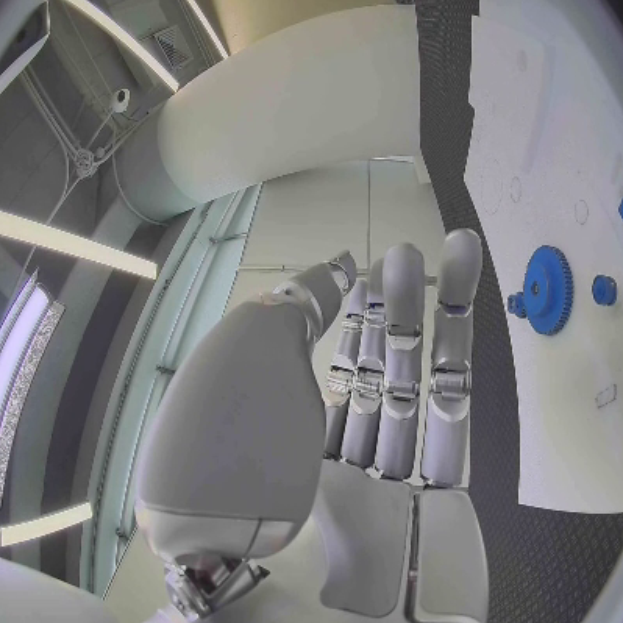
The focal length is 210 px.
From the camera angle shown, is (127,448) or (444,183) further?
(127,448)

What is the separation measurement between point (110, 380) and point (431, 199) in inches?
84.23

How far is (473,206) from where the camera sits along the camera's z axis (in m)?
0.248

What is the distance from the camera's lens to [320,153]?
1.043 m

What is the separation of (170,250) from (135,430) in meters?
1.107

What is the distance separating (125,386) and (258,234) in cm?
118.5

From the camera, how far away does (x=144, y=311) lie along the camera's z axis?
114.2 centimetres

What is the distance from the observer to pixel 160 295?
137.0 centimetres

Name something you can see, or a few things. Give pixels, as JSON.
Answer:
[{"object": "gear", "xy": [548, 286]}]

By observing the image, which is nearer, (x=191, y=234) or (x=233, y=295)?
(x=233, y=295)

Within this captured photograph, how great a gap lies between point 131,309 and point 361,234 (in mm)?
1528

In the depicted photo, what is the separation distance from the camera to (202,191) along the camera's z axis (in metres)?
1.264

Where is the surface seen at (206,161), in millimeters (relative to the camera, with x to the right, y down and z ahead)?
(-610, -732, 1075)

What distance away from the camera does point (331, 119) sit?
2.907 feet

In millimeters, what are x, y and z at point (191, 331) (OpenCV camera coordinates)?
(-916, 111, 1461)

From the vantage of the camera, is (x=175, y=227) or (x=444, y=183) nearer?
(x=444, y=183)

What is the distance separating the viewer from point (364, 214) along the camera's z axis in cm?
124.5

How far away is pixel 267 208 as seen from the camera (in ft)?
4.900
